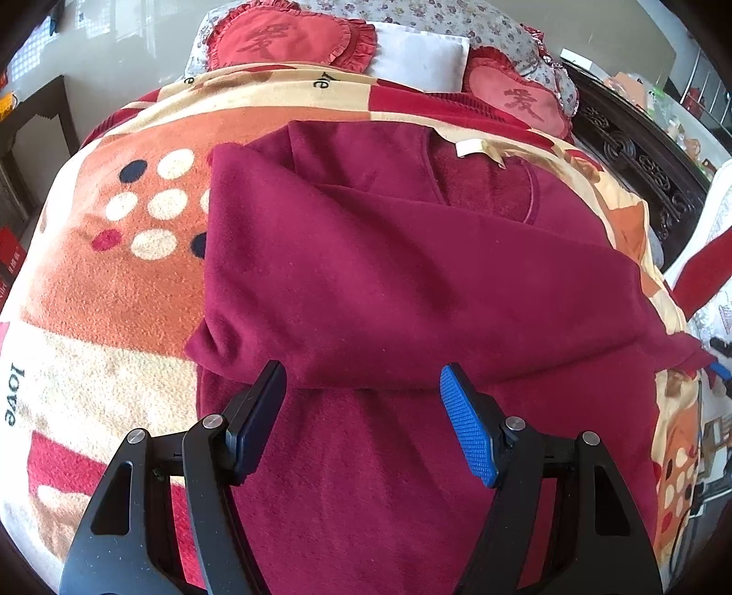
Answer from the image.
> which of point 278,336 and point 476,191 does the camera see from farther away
point 476,191
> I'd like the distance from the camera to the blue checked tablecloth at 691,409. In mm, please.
blue checked tablecloth not found
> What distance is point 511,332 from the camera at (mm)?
168
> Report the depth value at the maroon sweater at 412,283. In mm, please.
167
